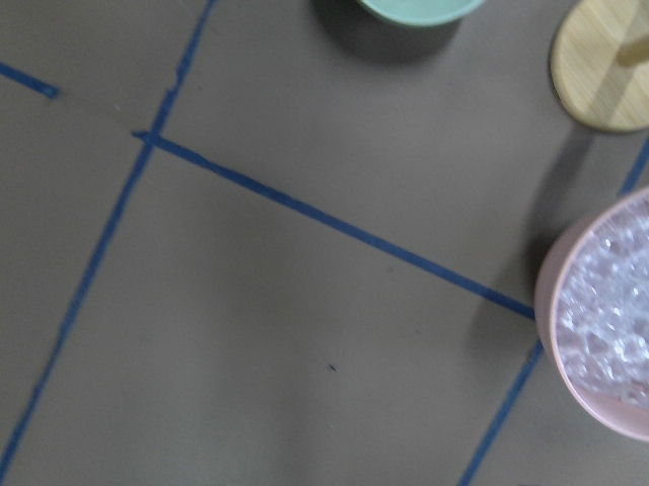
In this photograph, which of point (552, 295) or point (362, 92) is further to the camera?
point (362, 92)

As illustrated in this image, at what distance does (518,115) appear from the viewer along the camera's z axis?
1.364 feet

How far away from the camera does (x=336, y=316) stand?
0.432 m

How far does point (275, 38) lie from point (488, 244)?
0.262m

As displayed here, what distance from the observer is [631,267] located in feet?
1.226

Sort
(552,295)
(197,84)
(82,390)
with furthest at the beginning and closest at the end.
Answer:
(82,390) > (197,84) > (552,295)

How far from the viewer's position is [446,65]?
41.0 centimetres

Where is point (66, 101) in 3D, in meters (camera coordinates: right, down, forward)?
(-0.225, -0.121, 0.406)

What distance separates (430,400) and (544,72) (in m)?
0.315

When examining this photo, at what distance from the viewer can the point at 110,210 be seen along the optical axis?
0.416m

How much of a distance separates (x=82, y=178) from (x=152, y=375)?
0.618 feet

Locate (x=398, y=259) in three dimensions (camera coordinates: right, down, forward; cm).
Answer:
(6.6, 1.7, 42.8)

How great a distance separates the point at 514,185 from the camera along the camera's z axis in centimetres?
42.2

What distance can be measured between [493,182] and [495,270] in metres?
0.081

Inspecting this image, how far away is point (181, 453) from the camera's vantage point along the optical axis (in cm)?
44.3

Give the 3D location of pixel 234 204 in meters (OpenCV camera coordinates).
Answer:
(-0.081, -0.034, 0.419)

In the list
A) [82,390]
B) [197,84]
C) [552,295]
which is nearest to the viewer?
[552,295]

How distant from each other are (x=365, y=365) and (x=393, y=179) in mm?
174

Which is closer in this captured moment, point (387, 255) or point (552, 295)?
point (552, 295)

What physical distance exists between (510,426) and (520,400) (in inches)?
1.09

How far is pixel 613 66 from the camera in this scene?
40.3cm

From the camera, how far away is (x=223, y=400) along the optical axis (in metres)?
0.438
